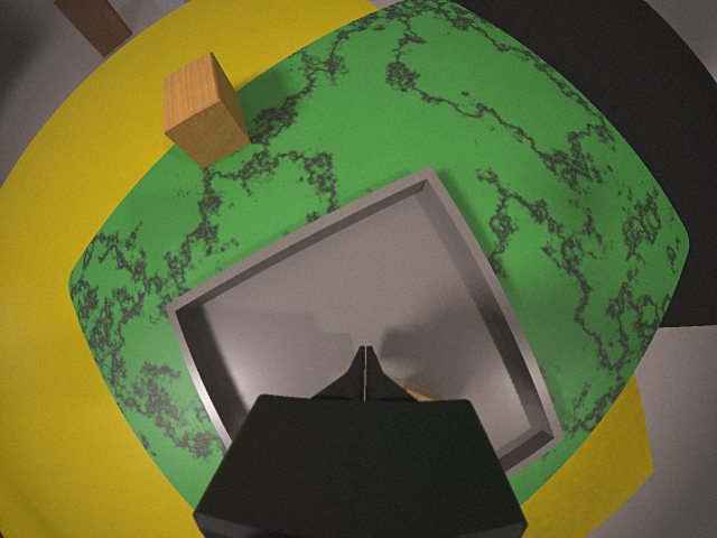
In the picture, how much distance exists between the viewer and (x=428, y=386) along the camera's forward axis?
183mm

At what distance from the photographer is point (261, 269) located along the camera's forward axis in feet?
0.649

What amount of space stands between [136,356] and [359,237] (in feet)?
0.717

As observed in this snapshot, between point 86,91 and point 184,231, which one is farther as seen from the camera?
point 86,91

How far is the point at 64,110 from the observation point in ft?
0.906

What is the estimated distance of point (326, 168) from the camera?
0.215 metres

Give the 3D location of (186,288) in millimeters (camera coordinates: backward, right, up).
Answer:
(-206, -136, -15)

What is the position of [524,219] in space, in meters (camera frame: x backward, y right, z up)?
(-0.201, 0.128, 0.038)

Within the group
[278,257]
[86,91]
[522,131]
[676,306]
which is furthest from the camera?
[676,306]

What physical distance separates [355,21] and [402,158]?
0.195 m

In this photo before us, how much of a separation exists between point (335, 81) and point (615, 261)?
0.299 m

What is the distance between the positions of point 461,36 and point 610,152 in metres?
0.199

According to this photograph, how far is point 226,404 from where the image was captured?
0.185 metres

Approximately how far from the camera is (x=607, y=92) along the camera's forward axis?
0.284 metres

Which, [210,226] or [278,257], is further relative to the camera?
[210,226]

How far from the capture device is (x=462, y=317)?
0.620 feet

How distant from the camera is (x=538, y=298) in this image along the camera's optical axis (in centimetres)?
19.1
